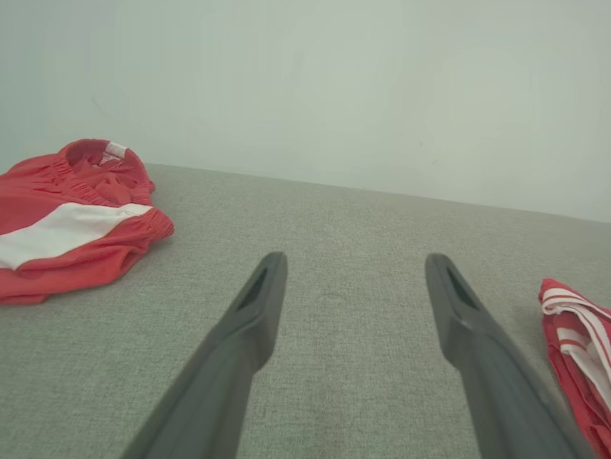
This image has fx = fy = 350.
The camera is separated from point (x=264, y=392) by 192 mm.
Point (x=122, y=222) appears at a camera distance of 269 mm.
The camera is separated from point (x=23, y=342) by 212 mm.
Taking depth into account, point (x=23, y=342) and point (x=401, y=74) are 586 mm apart.
